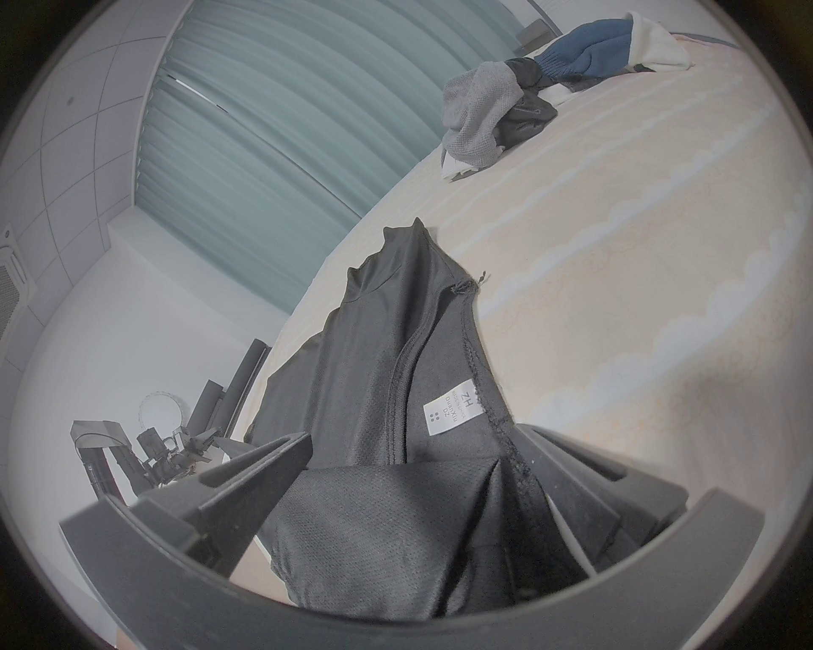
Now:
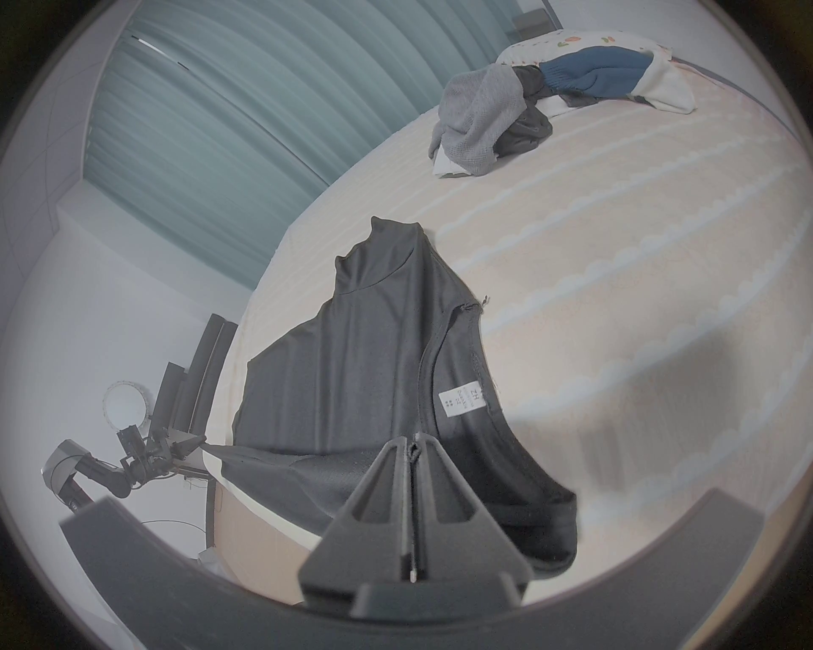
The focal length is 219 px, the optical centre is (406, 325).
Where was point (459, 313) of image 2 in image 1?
[451, 297]
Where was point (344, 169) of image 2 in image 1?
[375, 200]
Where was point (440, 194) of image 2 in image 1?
[447, 194]
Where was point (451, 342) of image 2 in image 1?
[440, 333]
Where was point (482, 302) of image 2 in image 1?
[478, 280]
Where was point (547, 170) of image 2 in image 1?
[552, 143]
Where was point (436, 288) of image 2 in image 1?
[430, 279]
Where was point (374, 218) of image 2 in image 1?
[385, 229]
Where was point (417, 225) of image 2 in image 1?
[417, 221]
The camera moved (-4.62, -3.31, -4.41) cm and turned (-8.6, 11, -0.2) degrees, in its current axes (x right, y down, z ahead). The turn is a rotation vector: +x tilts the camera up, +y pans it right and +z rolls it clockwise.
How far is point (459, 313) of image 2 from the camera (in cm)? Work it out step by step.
Match in image 1: (451, 297)
Lens distortion: small
With the camera's turn undone = (451, 297) rotated by (8.6, -11, 0.2) degrees = (409, 264)
Disparity in x = 409 - 459 = -50 px
Pixels from centre = 409 - 406 = 3 px
Depth = (focal length × move right - pixels from centre × move ahead) / disparity = (219 × (-4.62) - 3 × (-4.41)) / (-50) = (-1011.78 - (-13.23)) / (-50) = -998.55 / (-50) = 20.0 cm
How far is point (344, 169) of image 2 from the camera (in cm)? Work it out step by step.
Match in image 1: (375, 200)
Lens distortion: too large to triangulate
Depth ≈ 129.7 cm
